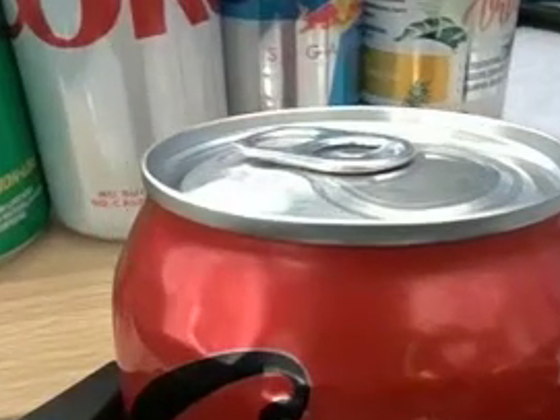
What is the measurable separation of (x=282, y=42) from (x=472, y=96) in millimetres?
73

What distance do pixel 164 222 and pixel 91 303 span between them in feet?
0.408

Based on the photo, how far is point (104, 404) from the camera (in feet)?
0.277

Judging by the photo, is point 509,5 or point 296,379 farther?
point 509,5

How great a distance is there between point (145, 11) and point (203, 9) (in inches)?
0.81

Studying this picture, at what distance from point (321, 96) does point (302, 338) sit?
0.174 meters

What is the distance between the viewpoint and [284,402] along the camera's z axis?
65mm

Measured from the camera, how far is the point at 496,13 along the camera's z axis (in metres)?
0.234

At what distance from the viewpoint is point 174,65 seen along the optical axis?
0.662 ft

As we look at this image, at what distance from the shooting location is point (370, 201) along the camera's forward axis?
0.068m

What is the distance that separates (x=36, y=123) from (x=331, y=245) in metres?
0.160

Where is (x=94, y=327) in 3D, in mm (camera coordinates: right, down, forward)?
(-51, 32, 179)

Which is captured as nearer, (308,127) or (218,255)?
(218,255)

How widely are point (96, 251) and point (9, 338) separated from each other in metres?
0.045

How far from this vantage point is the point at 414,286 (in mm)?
64

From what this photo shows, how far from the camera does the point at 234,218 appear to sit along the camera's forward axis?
6.7cm

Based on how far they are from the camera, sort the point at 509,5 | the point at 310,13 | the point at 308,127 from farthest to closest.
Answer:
1. the point at 509,5
2. the point at 310,13
3. the point at 308,127

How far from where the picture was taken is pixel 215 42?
0.702 feet

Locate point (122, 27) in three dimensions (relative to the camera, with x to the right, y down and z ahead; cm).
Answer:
(-4.3, -5.0, 18.8)

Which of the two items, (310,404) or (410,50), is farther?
(410,50)

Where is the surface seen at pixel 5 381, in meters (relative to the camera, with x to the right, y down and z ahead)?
(-0.069, 0.043, 0.161)

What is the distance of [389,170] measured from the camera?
76 millimetres

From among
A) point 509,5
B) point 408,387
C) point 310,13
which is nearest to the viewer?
point 408,387
